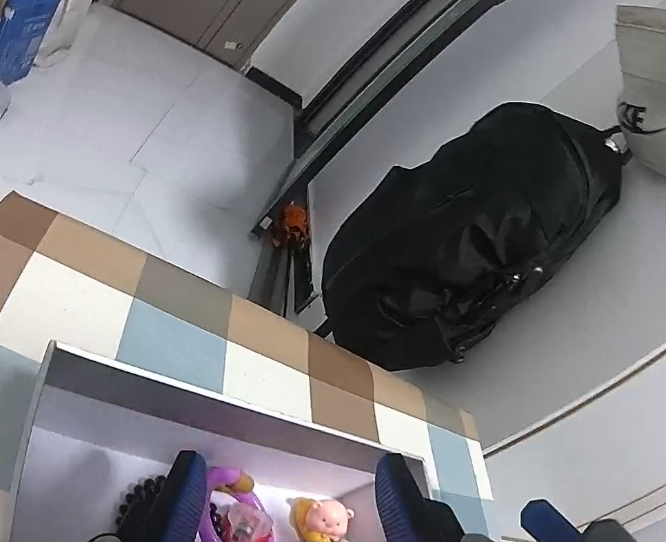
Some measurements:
The surface at [251, 402] vs the small doll charm at pixel [325, 518], which is nearer the lens?
[a] the small doll charm at pixel [325, 518]
[b] the surface at [251, 402]
Answer: [a] the small doll charm at pixel [325, 518]
The surface at [425, 104] vs the surface at [531, 118], which is nearer the lens?
[a] the surface at [425, 104]
[b] the surface at [531, 118]
Answer: [b] the surface at [531, 118]
The black bag at pixel [468, 249] vs the grey open box at pixel [220, 400], which is nearer the lens?
[a] the black bag
[b] the grey open box
Answer: [b] the grey open box
The surface at [607, 291] vs the surface at [269, 471], which is nearer the lens?
[a] the surface at [607, 291]
[b] the surface at [269, 471]
Answer: [b] the surface at [269, 471]
The surface at [317, 449] vs the surface at [351, 429], which is nearer the lens?
[a] the surface at [351, 429]
[b] the surface at [317, 449]
Answer: [b] the surface at [317, 449]
